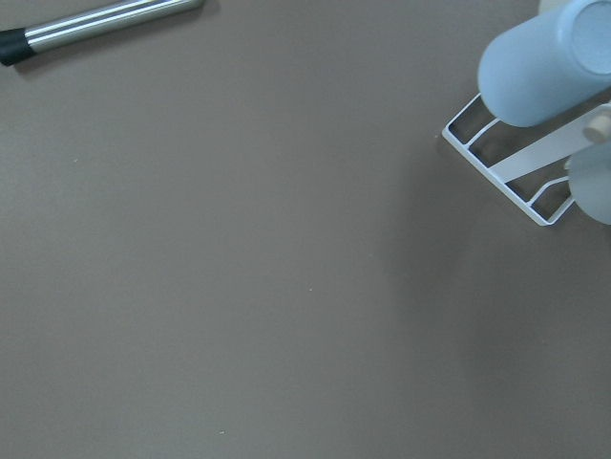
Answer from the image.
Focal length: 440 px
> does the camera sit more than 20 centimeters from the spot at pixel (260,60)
Yep
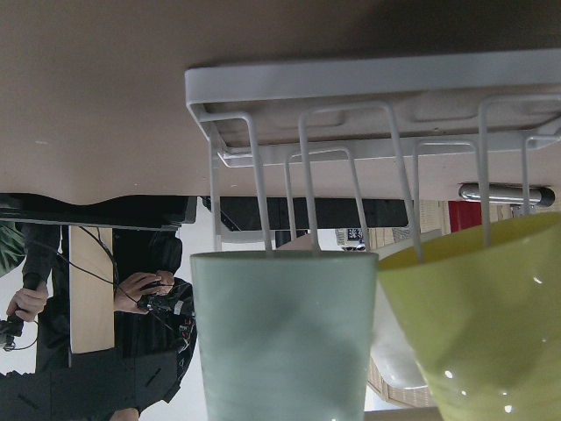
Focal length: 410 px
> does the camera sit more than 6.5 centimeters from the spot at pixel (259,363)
Yep
